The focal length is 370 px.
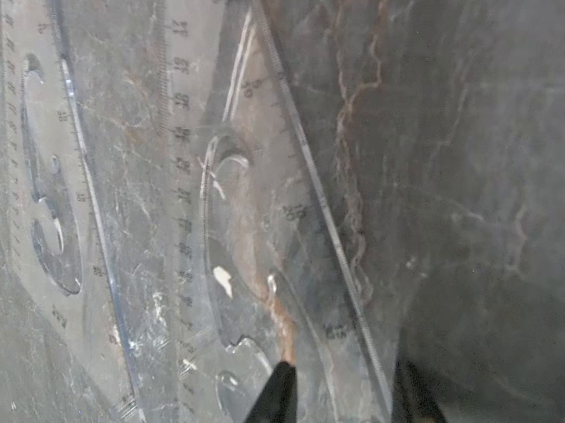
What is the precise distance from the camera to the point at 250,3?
94mm

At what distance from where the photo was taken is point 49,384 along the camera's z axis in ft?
0.959

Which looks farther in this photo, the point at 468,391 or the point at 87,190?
the point at 87,190

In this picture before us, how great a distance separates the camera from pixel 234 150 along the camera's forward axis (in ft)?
0.373

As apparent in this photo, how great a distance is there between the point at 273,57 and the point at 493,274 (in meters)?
0.071

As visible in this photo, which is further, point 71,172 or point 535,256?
point 71,172

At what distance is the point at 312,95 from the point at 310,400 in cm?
8.9

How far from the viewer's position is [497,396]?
0.268 feet

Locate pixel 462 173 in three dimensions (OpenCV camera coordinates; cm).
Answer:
(3.8, -0.7, 7.2)

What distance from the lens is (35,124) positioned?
0.632 ft

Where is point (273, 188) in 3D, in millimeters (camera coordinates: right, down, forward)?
(-2, -7, 108)

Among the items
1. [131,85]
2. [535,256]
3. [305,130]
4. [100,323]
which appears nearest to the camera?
[535,256]

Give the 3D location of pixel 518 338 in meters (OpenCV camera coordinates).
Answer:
(0.050, 0.025, 0.074)

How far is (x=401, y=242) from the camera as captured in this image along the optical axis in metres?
0.086

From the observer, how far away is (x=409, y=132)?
0.251ft

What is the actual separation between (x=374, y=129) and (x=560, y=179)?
3.9cm

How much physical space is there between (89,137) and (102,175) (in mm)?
15

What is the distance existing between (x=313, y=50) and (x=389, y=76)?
2.1cm

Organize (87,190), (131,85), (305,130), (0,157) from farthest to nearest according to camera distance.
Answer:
1. (0,157)
2. (87,190)
3. (131,85)
4. (305,130)

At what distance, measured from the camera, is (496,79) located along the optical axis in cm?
6.2

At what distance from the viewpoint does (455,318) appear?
3.26 inches

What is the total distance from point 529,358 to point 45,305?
25.3 centimetres

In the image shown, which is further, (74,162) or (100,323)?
(100,323)
